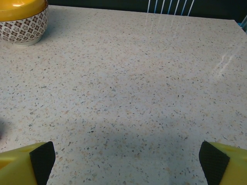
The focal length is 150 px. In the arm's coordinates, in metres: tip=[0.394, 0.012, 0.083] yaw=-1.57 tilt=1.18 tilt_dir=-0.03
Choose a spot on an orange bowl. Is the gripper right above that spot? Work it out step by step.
Orange bowl: pixel (21, 19)
Going straight down, the gripper lands at: (121, 178)
Error right in the picture ≈ -0.153 m
Error up in the picture ≈ 0.193 m
Picture right, in the arm's axes = (cos(yaw), sin(yaw)) = (cos(-1.57), sin(-1.57)) = (0.001, -1.000)
Picture up, in the arm's axes = (-sin(yaw), cos(yaw)) = (1.000, 0.001)
Move = error right × picture right + error up × picture up = -0.153 × (0.001, -1.000) + 0.193 × (1.000, 0.001) = (0.193, 0.153) m
Goal = tip + move = (0.394, 0.012) + (0.193, 0.153) = (0.587, 0.165) m
Distance to move = √(0.193² + 0.153²) = 0.246 m
Lined up (within 0.02 m)? 0.246 ≥ 0.02, so no
